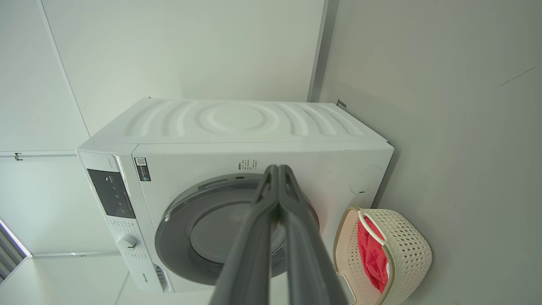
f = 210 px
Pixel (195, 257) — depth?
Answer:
25.1 in.
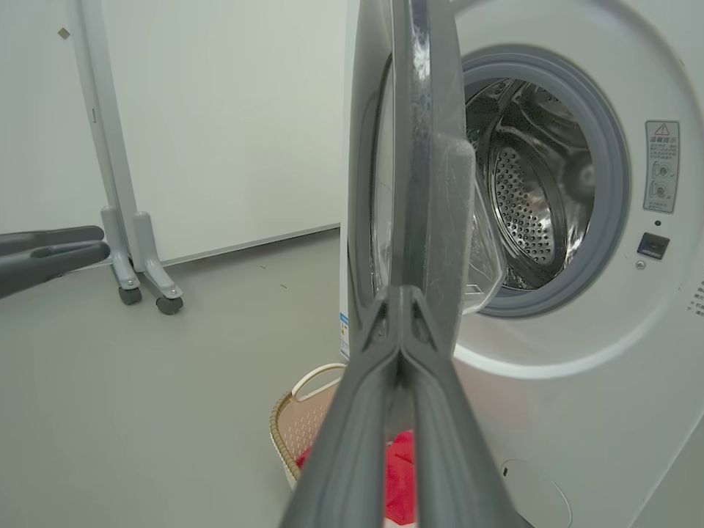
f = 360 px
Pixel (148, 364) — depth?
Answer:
31.3 in.
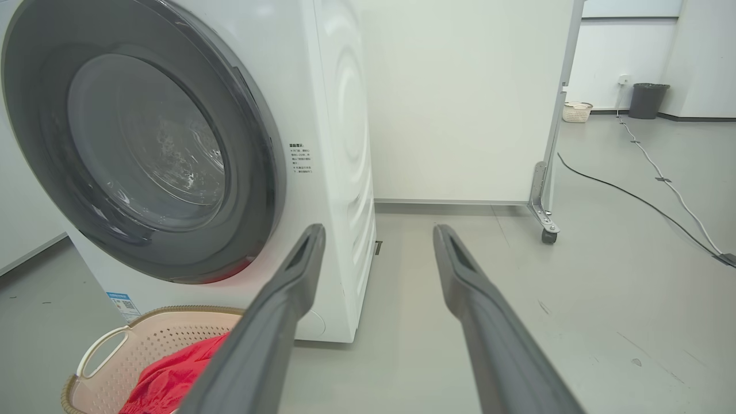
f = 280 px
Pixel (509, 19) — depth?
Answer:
28.1 in.
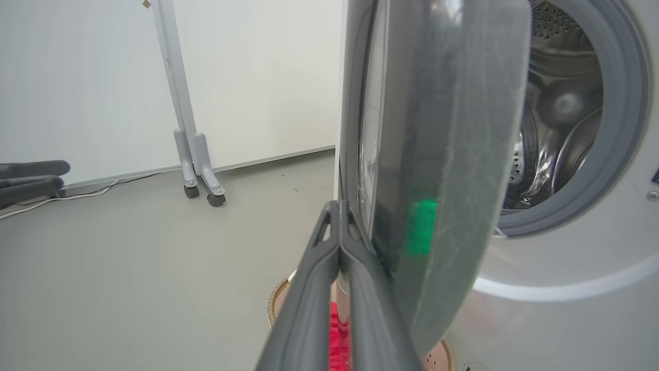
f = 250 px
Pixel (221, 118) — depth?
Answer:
35.4 in.
